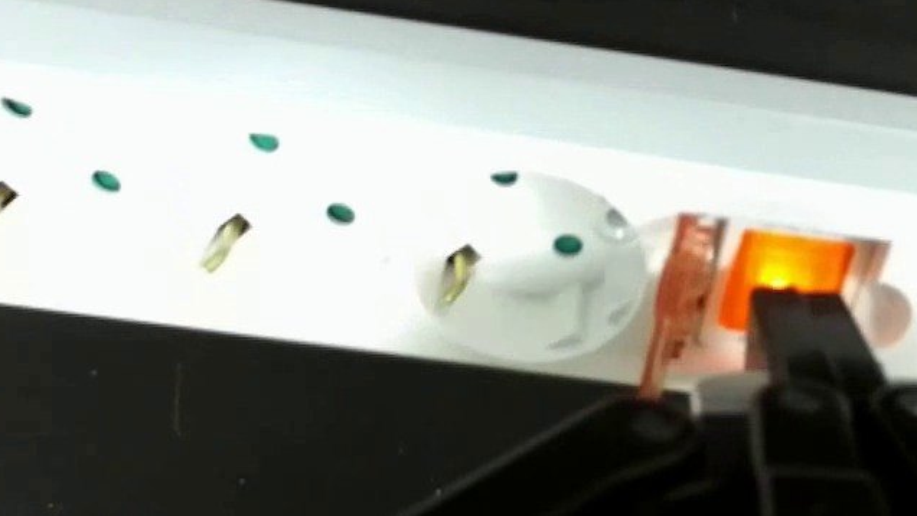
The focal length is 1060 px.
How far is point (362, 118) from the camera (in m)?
0.170
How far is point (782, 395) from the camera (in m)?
0.130
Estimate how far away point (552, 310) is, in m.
0.198
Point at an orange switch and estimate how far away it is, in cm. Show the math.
Pixel: (787, 263)
Edge pixels: (729, 278), (839, 292)
Size in the image = √((839 − 729)² + (292 − 278)²) = 111 px
Physical size ≈ 2.0 cm
Depth = focal length × physical size ÷ size in the image = 1060 × 2.0 ÷ 111 = 19.1 cm
